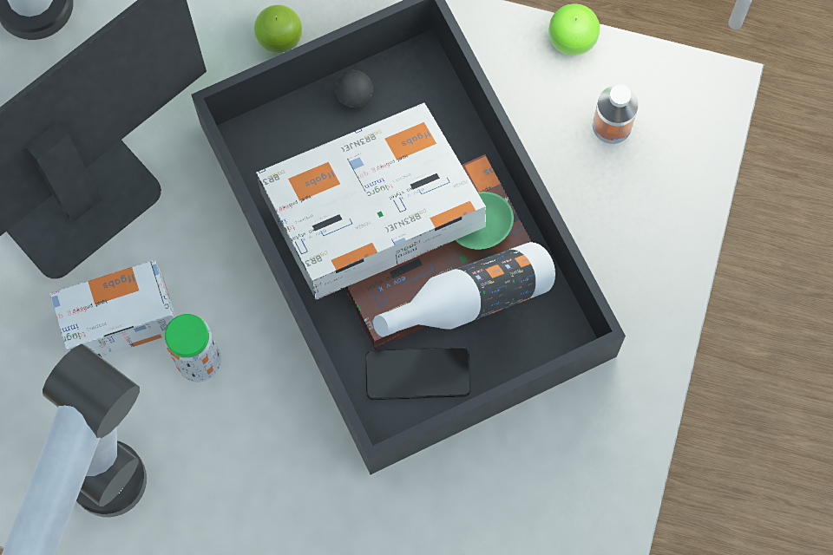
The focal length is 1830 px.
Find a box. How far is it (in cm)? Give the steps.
Location: (114, 310)
Edges: (60, 329), (169, 295)
Size in the image = √((169 - 60)² + (329 - 295)²) = 114 px
Physical size ≈ 16.0 cm
Distance from the camera = focal length · physical size / size in the image = 1830 · 16.0 / 114 = 256.8 cm
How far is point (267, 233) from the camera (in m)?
2.609
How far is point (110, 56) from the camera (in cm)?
245.4
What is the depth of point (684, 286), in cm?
271.1
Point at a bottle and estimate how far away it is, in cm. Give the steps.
Location: (475, 290)
Edges: (453, 270), (473, 320)
Size in the image = √((473 - 453)² + (320 - 270)²) = 54 px
Physical size ≈ 7.4 cm
Distance from the camera = focal length · physical size / size in the image = 1830 · 7.4 / 54 = 250.8 cm
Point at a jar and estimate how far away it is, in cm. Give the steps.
Location: (192, 348)
Edges: (172, 357), (212, 337)
Size in the image = √((212 - 172)² + (357 - 337)²) = 45 px
Physical size ≈ 6.2 cm
Distance from the camera = focal length · physical size / size in the image = 1830 · 6.2 / 45 = 252.1 cm
